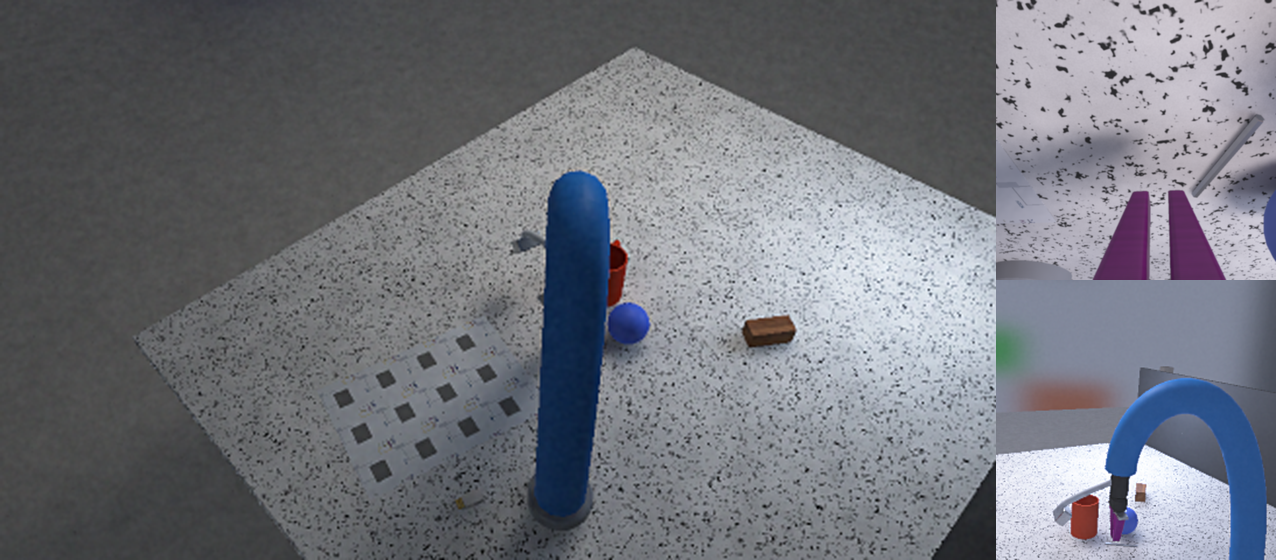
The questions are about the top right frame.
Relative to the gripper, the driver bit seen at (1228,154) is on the right.
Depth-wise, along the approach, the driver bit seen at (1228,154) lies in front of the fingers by 1.4 inches.
